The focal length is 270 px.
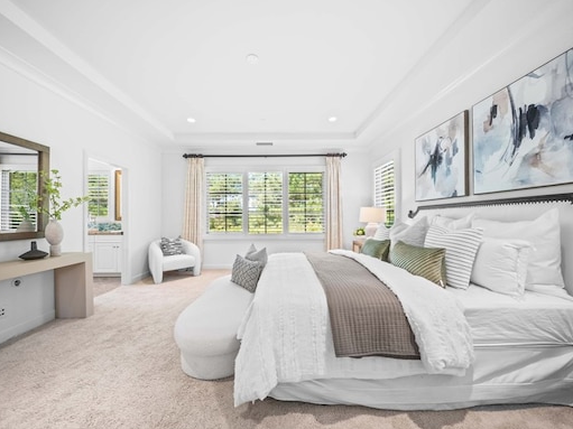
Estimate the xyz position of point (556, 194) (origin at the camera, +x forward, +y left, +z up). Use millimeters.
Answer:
(1996, -1891, 142)

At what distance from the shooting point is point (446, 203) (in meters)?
3.21

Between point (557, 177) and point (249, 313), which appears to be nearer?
point (249, 313)

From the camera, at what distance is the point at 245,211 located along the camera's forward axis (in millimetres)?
5891

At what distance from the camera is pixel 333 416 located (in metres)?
1.59

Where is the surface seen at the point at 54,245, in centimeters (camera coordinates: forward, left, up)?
(275, 242, -33)

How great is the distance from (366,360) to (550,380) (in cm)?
111

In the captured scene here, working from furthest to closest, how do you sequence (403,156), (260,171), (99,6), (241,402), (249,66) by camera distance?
(260,171), (403,156), (249,66), (99,6), (241,402)

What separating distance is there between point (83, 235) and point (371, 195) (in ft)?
16.4

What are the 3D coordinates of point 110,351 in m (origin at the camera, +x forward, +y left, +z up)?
(2.27, 1.50, -1.16)

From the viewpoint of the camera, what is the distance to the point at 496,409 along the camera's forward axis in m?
1.67

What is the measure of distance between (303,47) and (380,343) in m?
2.47

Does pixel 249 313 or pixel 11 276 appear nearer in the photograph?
pixel 249 313

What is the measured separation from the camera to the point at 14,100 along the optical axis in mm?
2497

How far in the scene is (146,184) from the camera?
16.6 ft

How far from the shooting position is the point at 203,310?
6.74 ft

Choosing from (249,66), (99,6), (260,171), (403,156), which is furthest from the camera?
(260,171)

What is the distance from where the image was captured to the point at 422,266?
7.10 ft

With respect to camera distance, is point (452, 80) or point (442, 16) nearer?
point (442, 16)

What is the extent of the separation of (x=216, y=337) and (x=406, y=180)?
3.58 meters

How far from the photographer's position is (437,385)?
65.2 inches

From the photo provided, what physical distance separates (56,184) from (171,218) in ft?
9.92

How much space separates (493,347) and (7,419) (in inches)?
112
